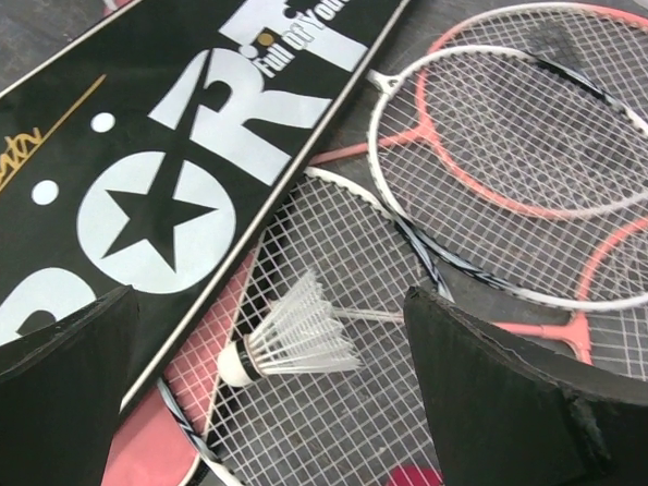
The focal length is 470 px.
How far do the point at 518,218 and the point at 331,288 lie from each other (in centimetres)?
14.8

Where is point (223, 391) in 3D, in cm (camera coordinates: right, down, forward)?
(-6.3, 9.3, 28.8)

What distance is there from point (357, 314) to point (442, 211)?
102mm

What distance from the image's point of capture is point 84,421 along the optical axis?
0.102 metres

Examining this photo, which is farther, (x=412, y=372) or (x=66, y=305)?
(x=412, y=372)

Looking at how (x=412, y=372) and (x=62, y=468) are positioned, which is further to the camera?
(x=412, y=372)

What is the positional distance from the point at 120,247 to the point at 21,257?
66 mm

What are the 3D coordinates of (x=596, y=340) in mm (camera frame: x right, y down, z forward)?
(181, 65, 333)

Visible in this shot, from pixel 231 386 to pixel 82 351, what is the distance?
7.11 inches

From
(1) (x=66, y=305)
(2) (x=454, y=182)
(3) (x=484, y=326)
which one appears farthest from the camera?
(2) (x=454, y=182)

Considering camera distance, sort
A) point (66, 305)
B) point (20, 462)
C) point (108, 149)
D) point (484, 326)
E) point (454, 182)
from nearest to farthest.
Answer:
point (20, 462)
point (484, 326)
point (66, 305)
point (108, 149)
point (454, 182)

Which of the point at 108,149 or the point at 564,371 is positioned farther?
the point at 108,149

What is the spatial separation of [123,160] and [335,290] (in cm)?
17.1

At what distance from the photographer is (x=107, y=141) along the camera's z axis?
311mm

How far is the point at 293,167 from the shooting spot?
1.052ft

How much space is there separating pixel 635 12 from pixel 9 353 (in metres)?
0.540

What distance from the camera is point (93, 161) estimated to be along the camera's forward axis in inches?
12.06

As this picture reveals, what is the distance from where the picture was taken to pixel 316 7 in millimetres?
372

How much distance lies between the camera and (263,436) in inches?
11.51

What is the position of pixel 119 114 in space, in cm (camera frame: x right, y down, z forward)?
(-14.4, -9.0, 31.8)

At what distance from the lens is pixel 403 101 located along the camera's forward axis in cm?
38.3

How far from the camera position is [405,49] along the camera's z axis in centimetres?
41.4

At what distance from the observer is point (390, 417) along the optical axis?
0.303 m
